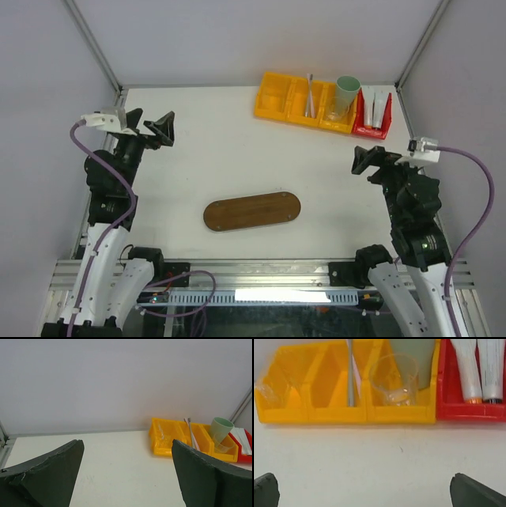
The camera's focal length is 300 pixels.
the red bin near (478, 359) approach-axis distance ahead of gripper (centimetres): 35.7
the red bin near (478, 359) left-right relation to gripper: right
